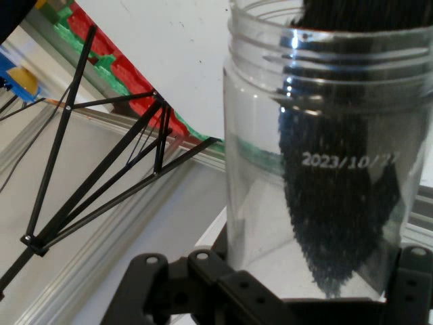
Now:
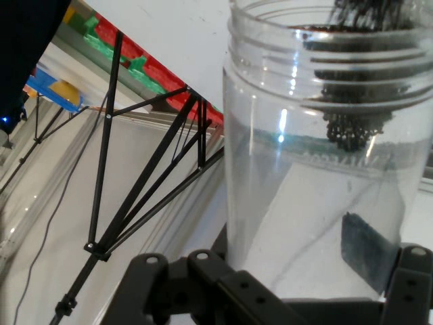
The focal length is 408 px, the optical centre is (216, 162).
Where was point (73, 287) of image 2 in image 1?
[2, 280]
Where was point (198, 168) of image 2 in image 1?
[153, 173]
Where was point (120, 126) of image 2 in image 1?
[75, 124]
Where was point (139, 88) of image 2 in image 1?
[102, 86]
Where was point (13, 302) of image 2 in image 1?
out of view
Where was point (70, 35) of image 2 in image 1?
[39, 21]
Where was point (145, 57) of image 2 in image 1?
[115, 56]
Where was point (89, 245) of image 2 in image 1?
[26, 237]
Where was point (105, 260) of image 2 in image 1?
[41, 255]
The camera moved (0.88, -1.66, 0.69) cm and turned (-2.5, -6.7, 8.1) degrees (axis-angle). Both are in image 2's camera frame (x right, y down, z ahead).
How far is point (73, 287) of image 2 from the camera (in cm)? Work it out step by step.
In image 1: (2, 280)
Lens distortion: small
Corrected for the turn = (2, 280) rotated by (2.5, 6.7, -8.1) degrees = (78, 280)
Shift in y = 280 − 287 = -7 px, too small to triangulate
Depth ≈ 96.3 cm
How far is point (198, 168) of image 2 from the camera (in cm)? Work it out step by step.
In image 1: (153, 173)
Lens distortion: small
Corrected for the turn = (153, 173) rotated by (2.5, 6.7, -8.1) degrees = (202, 161)
Shift in y = 161 − 168 = -7 px, too small to triangulate
Depth ≈ 91.6 cm
